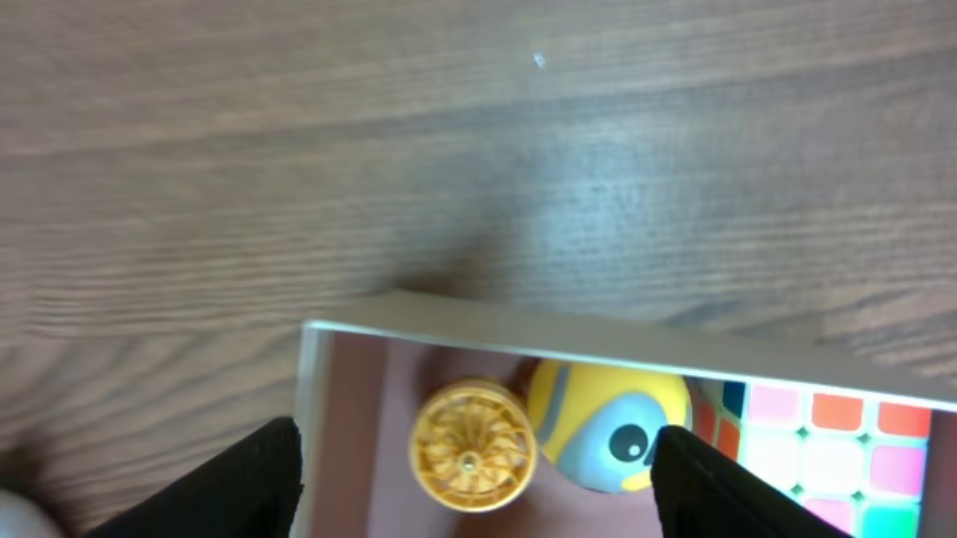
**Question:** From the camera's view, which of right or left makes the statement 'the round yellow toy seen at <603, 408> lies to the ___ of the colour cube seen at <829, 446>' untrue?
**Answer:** right

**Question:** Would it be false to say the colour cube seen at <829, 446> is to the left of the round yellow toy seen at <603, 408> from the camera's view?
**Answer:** yes

